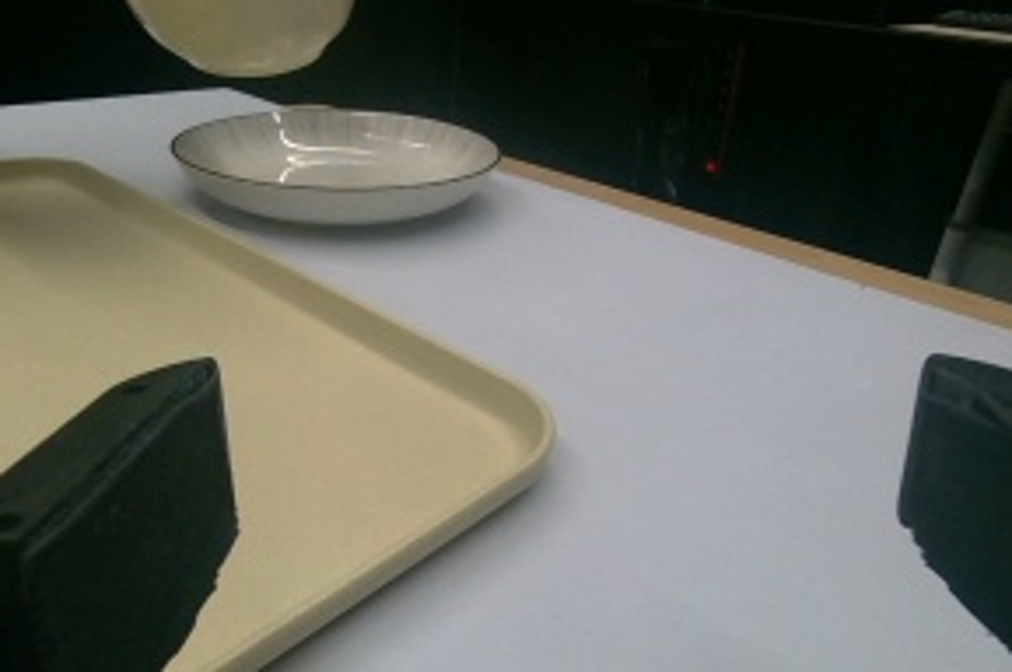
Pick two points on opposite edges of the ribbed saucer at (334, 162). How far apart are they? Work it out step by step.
Real span ≈ 16.6 cm
Opposite edges: (172, 154), (486, 177)
Apparent span = √((486 − 172)² + (177 − 154)²) = 315 px
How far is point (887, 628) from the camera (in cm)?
17.4
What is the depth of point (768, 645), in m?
0.168
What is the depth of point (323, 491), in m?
0.201
